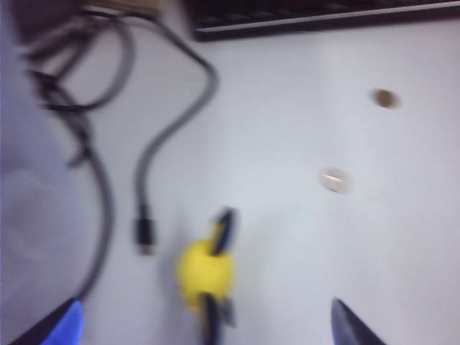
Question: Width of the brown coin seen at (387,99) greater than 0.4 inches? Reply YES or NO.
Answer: YES.

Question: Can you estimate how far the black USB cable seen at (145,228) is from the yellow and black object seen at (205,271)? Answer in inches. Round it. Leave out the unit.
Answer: 3

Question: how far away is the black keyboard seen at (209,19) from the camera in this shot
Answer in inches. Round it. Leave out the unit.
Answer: 11

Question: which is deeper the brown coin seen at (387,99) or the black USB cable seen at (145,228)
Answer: brown coin

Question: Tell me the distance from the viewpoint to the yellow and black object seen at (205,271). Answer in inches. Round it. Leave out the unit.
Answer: 6

